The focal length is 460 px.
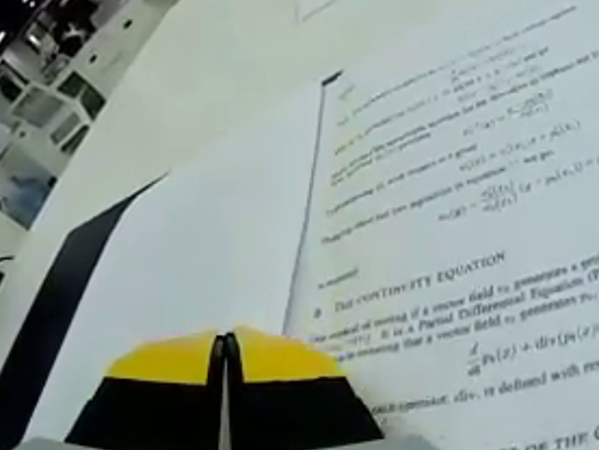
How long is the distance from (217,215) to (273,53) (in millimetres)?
158

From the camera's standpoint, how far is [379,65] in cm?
19.3

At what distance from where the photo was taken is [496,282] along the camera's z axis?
10.4cm

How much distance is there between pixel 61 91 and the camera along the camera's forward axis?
9.060 ft

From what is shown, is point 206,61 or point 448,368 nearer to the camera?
point 448,368

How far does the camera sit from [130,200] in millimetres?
332

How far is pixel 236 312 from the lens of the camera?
0.166 m

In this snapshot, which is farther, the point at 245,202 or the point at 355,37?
the point at 355,37

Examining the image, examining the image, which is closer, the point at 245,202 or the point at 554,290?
the point at 554,290

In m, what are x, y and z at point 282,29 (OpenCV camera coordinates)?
(-0.011, -0.155, 0.341)

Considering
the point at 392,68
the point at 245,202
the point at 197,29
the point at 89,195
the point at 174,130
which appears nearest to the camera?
the point at 392,68

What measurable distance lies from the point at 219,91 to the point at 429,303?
282 mm

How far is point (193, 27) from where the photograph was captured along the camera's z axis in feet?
1.954

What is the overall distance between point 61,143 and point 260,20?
122.45 inches

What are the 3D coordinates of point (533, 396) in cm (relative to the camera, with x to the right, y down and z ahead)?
(5.0, 3.7, 8.2)

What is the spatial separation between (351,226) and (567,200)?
0.071m

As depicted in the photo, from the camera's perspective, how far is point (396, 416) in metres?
0.102

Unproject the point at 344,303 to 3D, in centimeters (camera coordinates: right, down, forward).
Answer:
(1.4, 2.3, 13.4)

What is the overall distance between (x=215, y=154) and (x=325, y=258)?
140 mm

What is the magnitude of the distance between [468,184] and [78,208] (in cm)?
40.9

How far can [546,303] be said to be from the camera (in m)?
0.092

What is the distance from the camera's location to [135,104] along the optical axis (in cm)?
54.4

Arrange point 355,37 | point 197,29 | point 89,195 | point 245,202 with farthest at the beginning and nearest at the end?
1. point 197,29
2. point 89,195
3. point 355,37
4. point 245,202
